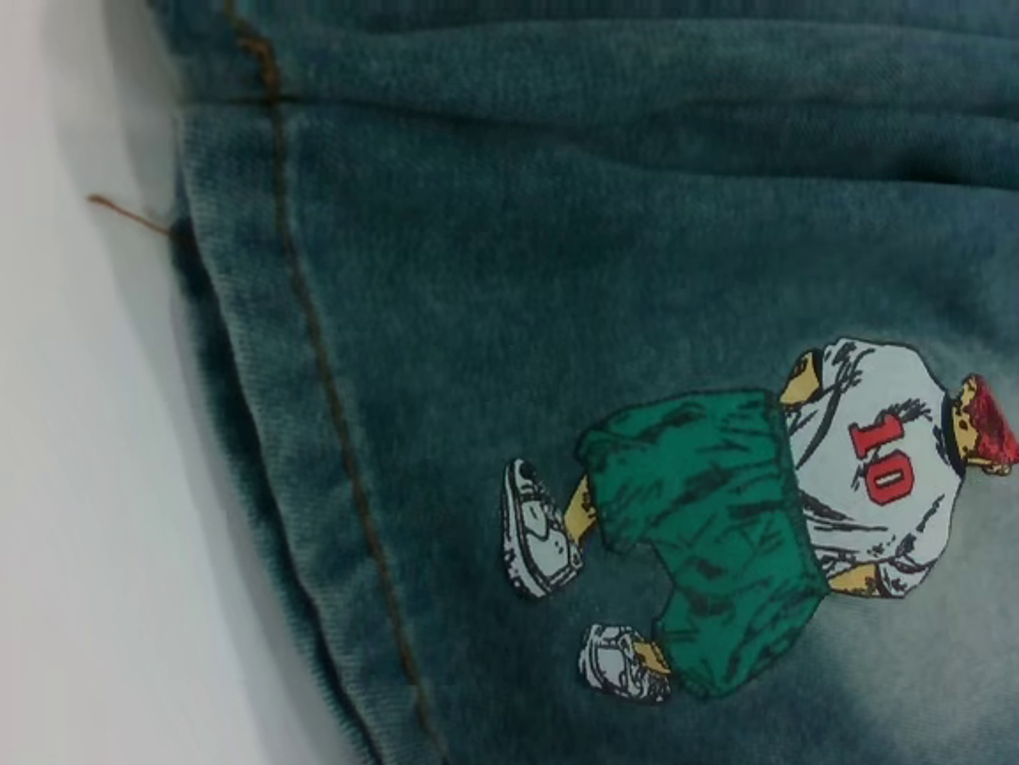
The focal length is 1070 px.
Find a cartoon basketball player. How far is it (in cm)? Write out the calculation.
Location: (772, 533)
Edges: (708, 394), (811, 614)
Span in pixels = √((811 − 708)² + (614 − 394)²) = 243 px
Actual span ≈ 5.4 cm
Distance from the camera = focal length × actual span ÷ span in pixels = 1070 × 5.4 ÷ 243 = 23.8 cm
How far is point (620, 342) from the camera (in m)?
0.216
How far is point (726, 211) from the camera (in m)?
0.232
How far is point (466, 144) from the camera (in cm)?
19.4
